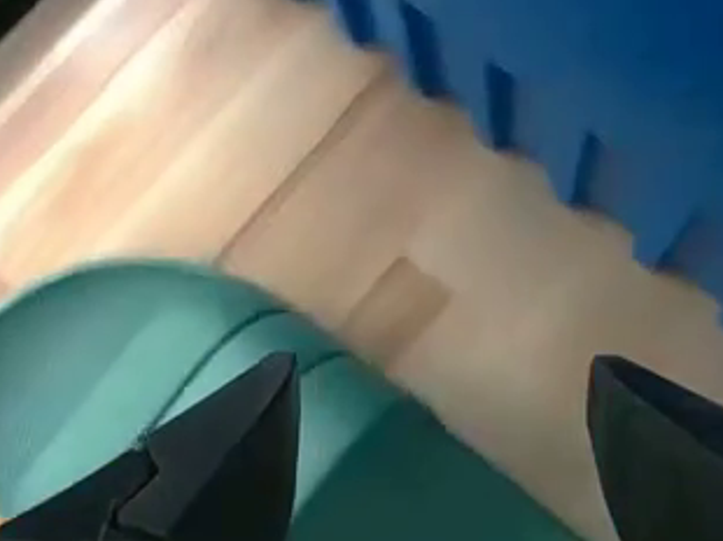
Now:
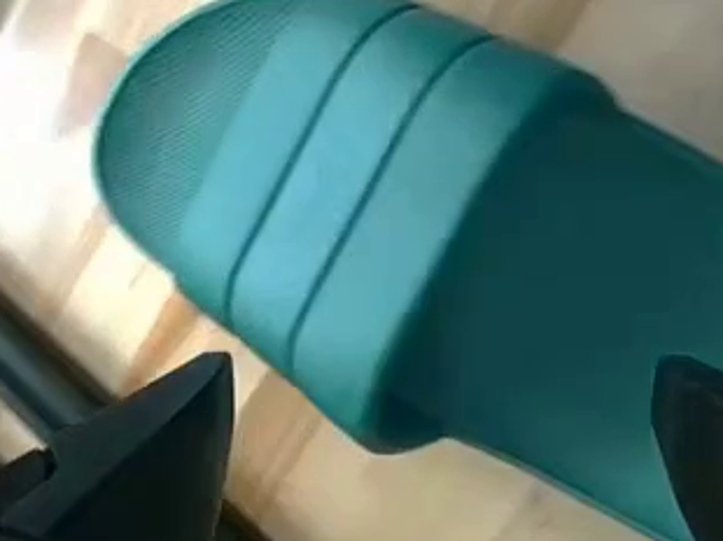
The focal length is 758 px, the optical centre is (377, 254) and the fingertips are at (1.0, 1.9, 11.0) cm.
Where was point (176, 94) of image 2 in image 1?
[50, 336]
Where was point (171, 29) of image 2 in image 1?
[63, 274]
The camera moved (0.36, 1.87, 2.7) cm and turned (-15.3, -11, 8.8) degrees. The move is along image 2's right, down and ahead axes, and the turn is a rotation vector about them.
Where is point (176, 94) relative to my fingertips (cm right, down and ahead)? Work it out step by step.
Match in image 1: (50, 336)
Lens distortion: small
With the camera's turn undone = (50, 336) rotated by (15.3, 11, -8.8) degrees = (212, 169)
Shift in y = 169 - 94 = 75 px
Pixels from centre = 169 - 254 = -85 px
Depth = (focal length * move down - pixels from centre * move ahead) / shift = (758 * 1.87 - (-85) * 2.7) / 75 = (1417.46 - (-229.5)) / 75 = 1646.96 / 75 = 22.0 cm
Right of the camera = (x - centre x) * depth / focal length = (176 - 377) * 22.0 / 758 = -5.8 cm
Down from the camera = (y - centre y) * depth / focal length = (94 - 254) * 22.0 / 758 = -4.6 cm
From the fingertips = (right, down, depth) - fingertips = (-5.8, -4.6, 22.0) - (1.0, 1.9, 11.0) = (-6.8, -6.5, 11.0) cm
Would closing now pinch that exact spot? no
